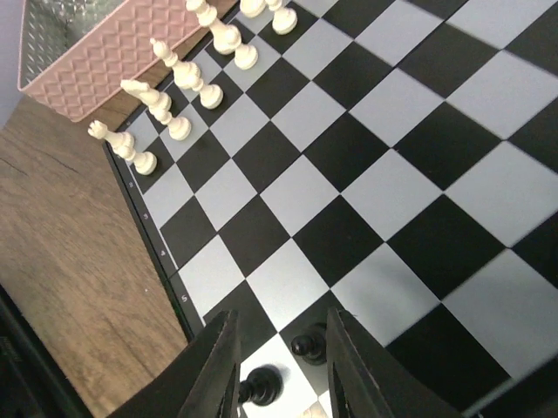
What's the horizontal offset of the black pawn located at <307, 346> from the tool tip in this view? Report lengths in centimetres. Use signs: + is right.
+1.1
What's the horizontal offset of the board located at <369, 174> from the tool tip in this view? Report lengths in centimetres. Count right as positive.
+4.0
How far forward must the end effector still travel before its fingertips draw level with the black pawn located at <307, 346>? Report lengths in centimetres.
3.3
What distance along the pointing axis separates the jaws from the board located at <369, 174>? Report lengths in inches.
3.1
